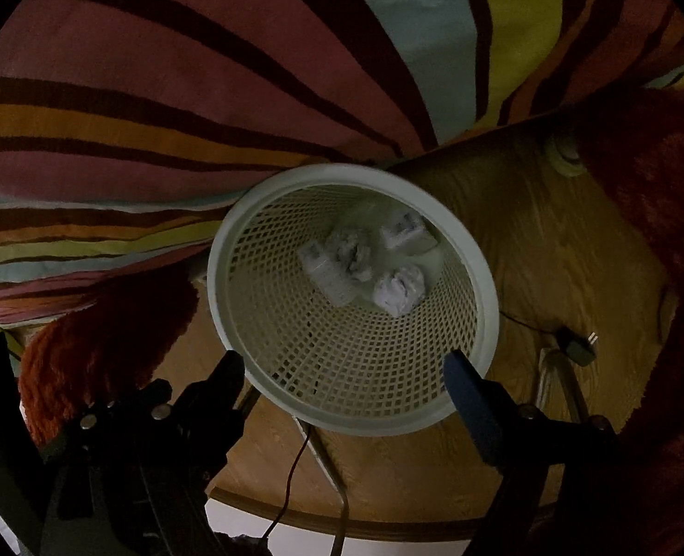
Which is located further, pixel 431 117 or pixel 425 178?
pixel 425 178

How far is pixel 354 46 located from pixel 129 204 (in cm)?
13.6

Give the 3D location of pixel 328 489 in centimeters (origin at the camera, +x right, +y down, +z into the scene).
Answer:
(-4.0, 60.9, 65.2)

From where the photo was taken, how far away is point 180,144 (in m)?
0.096

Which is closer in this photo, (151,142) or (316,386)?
(151,142)

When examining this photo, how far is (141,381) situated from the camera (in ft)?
0.903

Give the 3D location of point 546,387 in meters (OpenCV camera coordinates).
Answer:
(0.375, 0.202, 0.395)

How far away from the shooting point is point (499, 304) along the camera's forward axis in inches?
15.64

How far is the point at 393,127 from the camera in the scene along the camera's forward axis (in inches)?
6.22

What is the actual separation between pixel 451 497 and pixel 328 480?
1.104 ft

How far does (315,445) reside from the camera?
1.940ft

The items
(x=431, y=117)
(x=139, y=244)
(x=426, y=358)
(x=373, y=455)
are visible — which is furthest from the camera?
(x=373, y=455)

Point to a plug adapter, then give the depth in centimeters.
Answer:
(581, 349), 32.8 centimeters

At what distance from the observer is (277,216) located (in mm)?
253

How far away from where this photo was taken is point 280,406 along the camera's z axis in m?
0.272

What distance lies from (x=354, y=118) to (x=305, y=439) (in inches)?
26.03

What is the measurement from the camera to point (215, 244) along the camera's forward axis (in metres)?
0.224

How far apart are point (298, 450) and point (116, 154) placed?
73.2 centimetres
